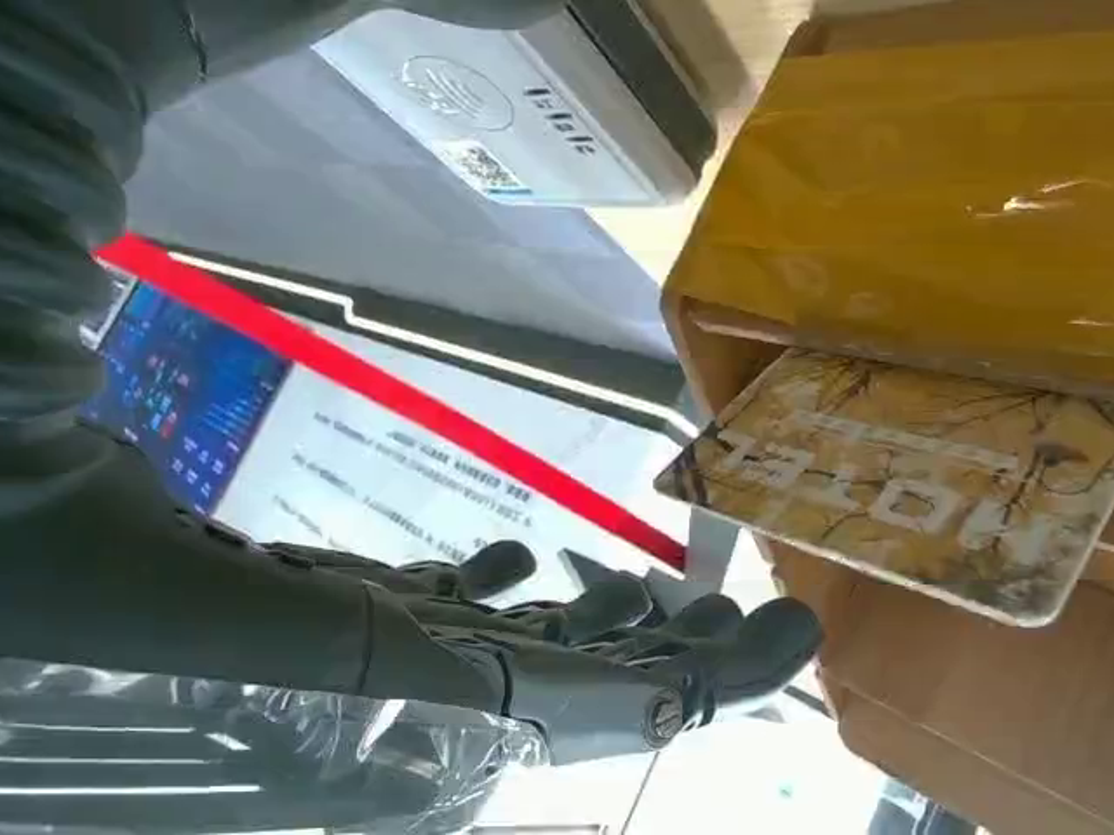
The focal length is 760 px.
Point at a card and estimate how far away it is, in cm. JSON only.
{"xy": [919, 474], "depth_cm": 9.5}
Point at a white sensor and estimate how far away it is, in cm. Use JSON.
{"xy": [528, 106], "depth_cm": 17.6}
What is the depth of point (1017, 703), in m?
0.19
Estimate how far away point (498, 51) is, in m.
0.16
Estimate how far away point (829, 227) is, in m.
0.13
